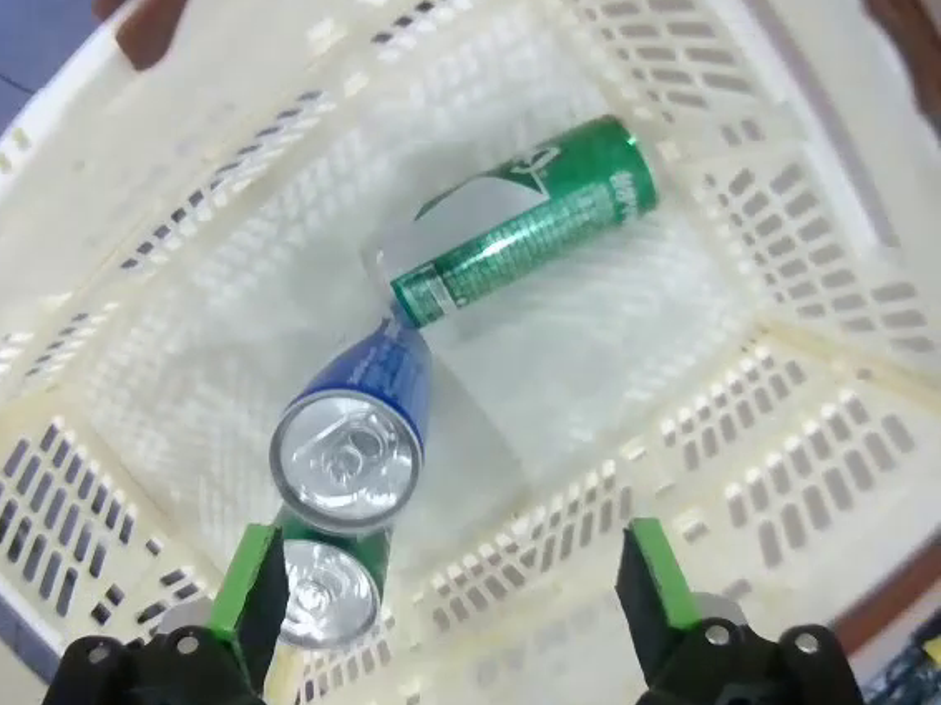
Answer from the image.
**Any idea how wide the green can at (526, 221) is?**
4.9 centimetres.

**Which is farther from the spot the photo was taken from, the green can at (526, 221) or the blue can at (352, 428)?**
The green can.

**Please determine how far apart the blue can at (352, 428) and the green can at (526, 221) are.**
12.2 centimetres.

